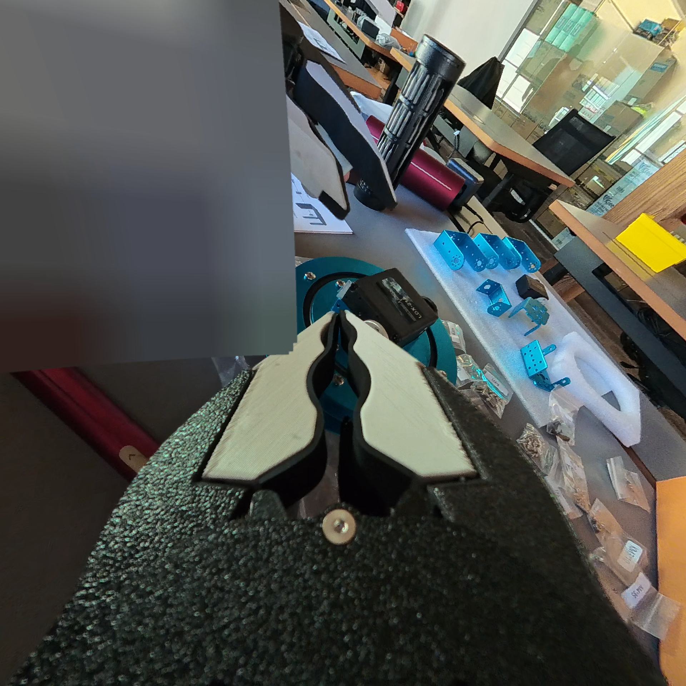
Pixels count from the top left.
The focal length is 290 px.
excess range of the black cylinder @ x=416, y=122 relative to the surface at x=439, y=354: 167 mm.
excess range of the surface at x=673, y=418 relative to the surface at x=332, y=502: 1949 mm.
excess range of the surface at x=677, y=80 relative to the surface at x=505, y=601: 2710 mm.
